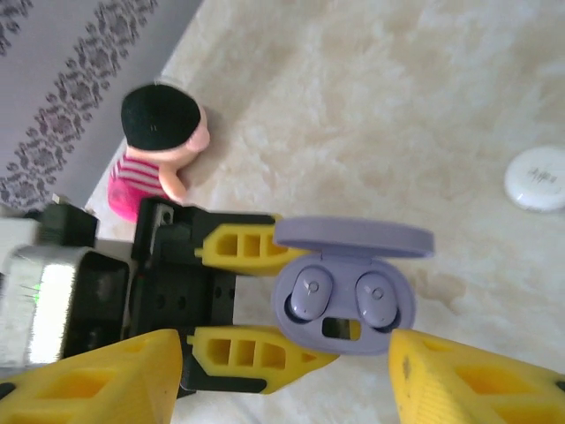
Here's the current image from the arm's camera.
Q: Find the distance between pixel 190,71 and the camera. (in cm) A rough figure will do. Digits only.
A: 53
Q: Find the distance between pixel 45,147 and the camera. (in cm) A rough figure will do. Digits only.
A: 54
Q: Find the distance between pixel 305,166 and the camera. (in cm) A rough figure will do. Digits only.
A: 38
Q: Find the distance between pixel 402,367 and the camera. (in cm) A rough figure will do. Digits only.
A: 8
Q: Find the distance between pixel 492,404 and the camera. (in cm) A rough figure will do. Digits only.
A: 6
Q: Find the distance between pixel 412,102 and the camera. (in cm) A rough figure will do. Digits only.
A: 34
